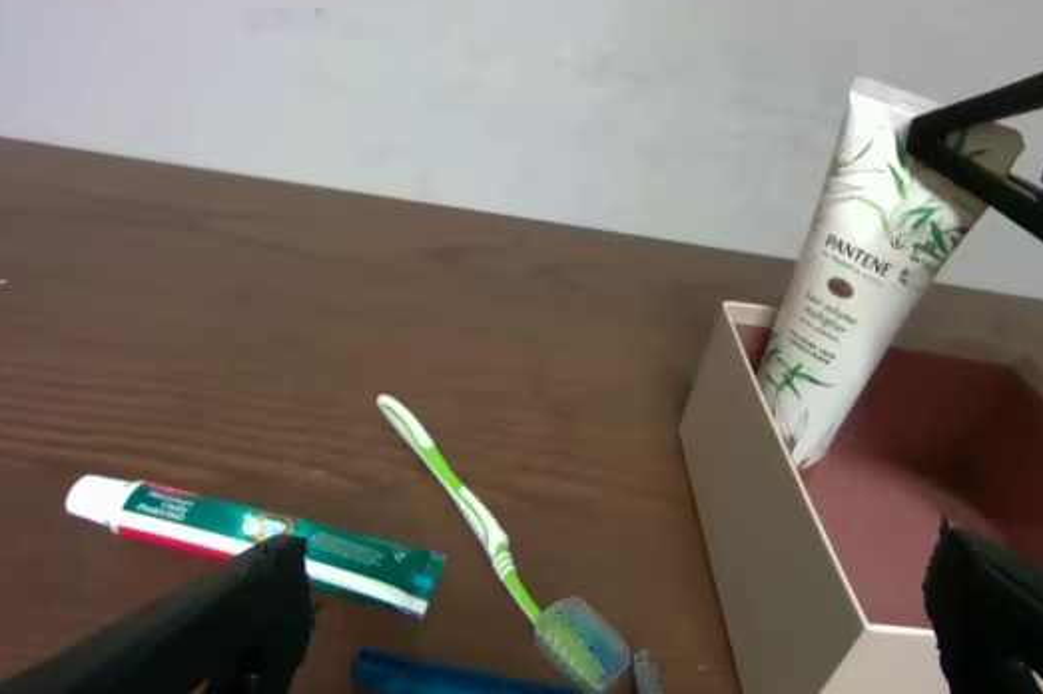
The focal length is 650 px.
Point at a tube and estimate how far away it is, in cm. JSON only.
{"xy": [369, 567], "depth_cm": 25.9}
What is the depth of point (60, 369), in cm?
32.8
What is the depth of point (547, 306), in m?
0.48
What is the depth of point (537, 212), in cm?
60.7
